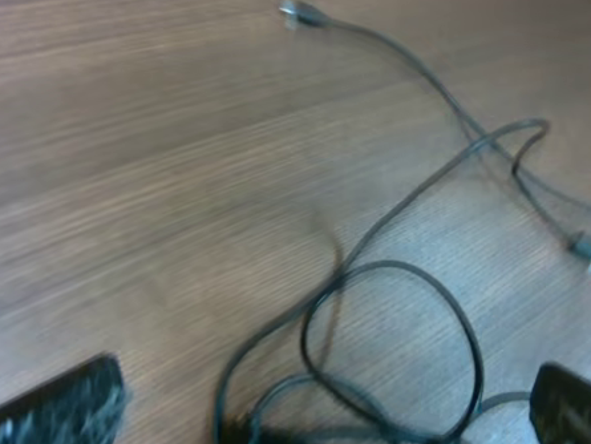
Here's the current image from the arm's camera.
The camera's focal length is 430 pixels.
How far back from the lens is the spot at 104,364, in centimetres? 9.1cm.
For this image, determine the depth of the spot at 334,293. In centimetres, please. 22.6cm.
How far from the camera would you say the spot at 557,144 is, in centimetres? 31.8cm.
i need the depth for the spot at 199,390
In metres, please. 0.193m.
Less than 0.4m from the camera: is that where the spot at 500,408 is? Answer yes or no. Yes.
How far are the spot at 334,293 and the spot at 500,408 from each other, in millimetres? 119mm.
